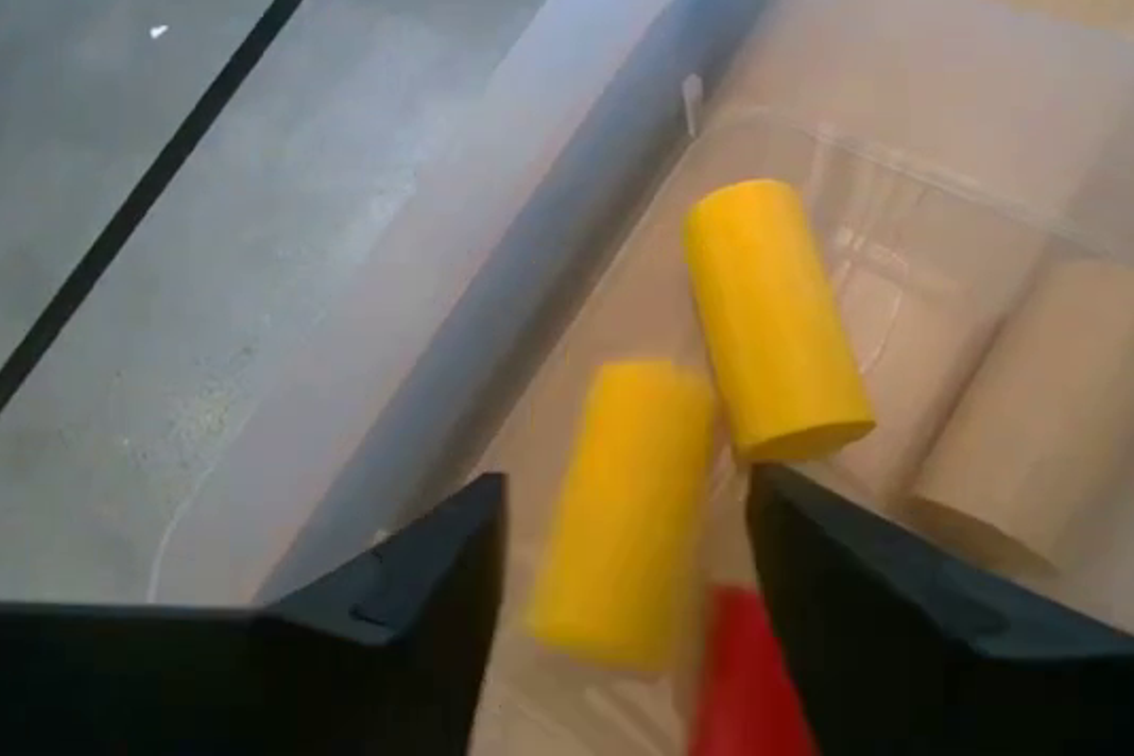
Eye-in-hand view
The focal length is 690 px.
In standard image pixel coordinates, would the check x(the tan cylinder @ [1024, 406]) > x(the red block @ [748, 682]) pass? Yes.
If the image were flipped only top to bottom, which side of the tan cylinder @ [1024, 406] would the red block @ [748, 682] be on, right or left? Left.
